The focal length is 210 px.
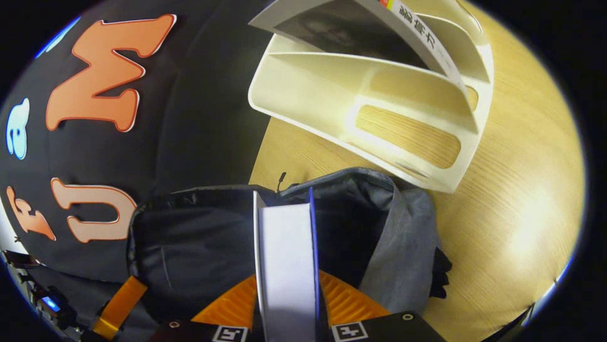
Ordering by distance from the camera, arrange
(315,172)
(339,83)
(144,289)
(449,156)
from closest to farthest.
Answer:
(144,289) → (449,156) → (339,83) → (315,172)

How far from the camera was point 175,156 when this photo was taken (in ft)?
1.566

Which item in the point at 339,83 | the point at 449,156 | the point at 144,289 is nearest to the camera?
the point at 144,289

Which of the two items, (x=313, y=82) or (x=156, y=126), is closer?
(x=313, y=82)

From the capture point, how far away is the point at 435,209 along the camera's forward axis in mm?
217

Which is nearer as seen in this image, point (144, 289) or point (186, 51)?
point (144, 289)

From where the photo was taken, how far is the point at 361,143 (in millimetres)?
320

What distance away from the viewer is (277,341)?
0.238ft

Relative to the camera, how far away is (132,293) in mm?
110

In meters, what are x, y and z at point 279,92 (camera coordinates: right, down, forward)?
(-0.030, -0.126, 0.260)

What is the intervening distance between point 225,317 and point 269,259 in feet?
0.147

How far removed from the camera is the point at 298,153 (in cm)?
47.2

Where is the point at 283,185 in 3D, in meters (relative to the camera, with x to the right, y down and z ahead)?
(-0.052, 0.043, 0.514)

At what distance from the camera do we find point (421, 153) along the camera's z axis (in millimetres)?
240

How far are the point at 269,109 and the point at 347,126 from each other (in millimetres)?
144

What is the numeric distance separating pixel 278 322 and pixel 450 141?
27.6 cm

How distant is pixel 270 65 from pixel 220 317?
0.294m

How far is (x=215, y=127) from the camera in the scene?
512mm

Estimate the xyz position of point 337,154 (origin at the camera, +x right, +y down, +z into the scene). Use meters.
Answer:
(0.063, -0.036, 0.373)

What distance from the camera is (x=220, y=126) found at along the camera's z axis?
0.518 metres

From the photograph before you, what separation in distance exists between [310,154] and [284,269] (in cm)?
35.5

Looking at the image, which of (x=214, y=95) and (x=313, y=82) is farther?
(x=214, y=95)

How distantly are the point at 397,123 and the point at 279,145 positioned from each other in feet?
1.163
